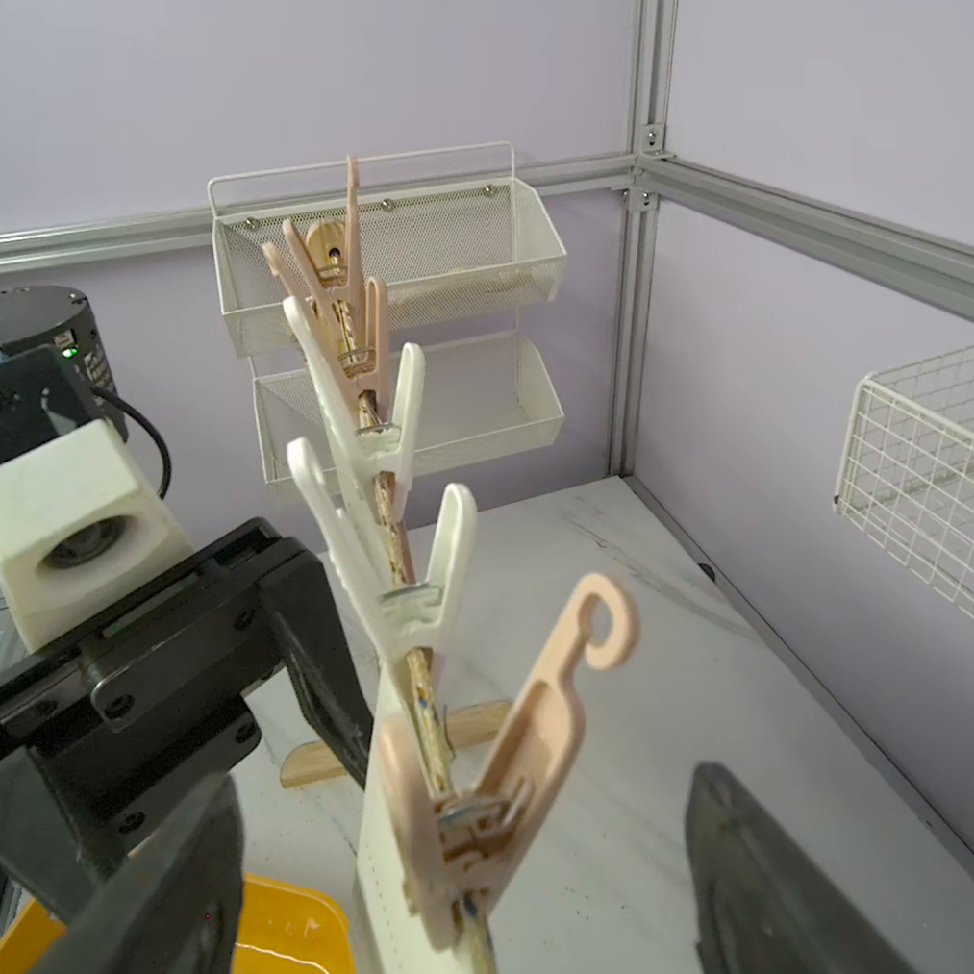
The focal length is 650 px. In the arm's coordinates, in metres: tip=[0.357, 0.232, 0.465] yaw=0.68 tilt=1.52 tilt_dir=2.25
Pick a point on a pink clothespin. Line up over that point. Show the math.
Pink clothespin: at (484, 791)
Going straight down, the gripper lands at: (464, 946)
Error right in the image ≈ 0.003 m
Error up in the image ≈ 0.015 m
Image right, in the arm's axes = (cos(yaw), sin(yaw)) = (cos(0.68), sin(0.68)) = (0.778, 0.629)
Image up, in the arm's axes = (-sin(yaw), cos(yaw)) = (-0.629, 0.778)
Move = error right × image right + error up × image up = 0.003 × (0.778, 0.629) + 0.015 × (-0.629, 0.778) = (-0.007, 0.014) m
Goal = tip + move = (0.357, 0.232) + (-0.007, 0.014) = (0.350, 0.246) m
Length of the move = √((-0.007)² + 0.014²) = 0.016 m
Already lined up (within 0.02 m)? 0.016 < 0.02, so yes
